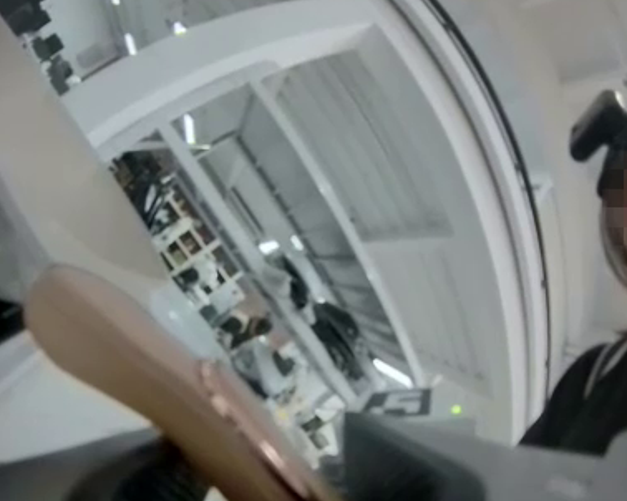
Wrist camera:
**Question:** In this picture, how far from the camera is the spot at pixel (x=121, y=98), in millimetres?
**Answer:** 660 millimetres.

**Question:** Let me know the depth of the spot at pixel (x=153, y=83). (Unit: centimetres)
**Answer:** 70.6 centimetres.

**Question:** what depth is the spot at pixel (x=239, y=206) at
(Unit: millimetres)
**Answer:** 5588 millimetres.

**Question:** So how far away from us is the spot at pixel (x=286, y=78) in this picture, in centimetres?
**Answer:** 229.7 centimetres.

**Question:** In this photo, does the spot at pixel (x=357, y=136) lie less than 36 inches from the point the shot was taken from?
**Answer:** No.

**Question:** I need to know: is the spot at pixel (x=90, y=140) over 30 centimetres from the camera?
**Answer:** Yes.

